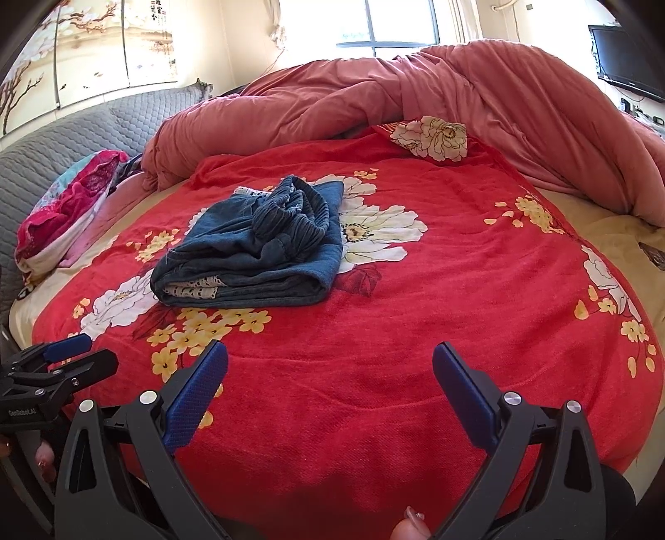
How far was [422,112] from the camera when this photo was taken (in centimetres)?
45.9

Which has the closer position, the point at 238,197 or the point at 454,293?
the point at 454,293

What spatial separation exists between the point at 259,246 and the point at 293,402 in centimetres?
12.6

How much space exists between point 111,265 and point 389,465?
478 millimetres

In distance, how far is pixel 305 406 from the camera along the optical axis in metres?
0.12

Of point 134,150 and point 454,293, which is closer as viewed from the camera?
point 454,293

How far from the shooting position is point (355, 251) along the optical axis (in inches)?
9.58

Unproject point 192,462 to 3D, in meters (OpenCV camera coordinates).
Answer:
(-0.078, 0.107, 0.099)

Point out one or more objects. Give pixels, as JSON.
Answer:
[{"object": "grey quilted headboard", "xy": [83, 129]}]

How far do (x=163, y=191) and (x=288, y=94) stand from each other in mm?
562

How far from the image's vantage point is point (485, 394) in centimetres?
6.6

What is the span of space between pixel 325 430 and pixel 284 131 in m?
0.64

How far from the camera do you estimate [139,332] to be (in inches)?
7.17

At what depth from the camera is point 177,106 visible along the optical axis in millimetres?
1260

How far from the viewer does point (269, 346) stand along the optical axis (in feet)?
0.53

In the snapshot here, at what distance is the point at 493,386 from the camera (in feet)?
0.23

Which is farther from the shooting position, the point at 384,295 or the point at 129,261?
the point at 129,261

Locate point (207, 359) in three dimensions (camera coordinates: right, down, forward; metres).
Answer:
(-0.051, 0.036, 0.092)
